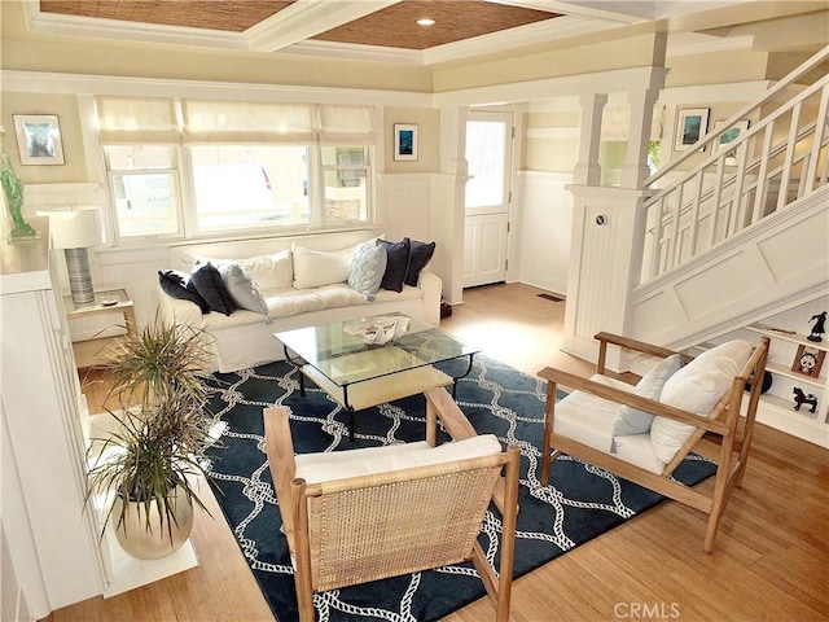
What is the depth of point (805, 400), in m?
3.47
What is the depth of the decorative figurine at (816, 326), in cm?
341.4
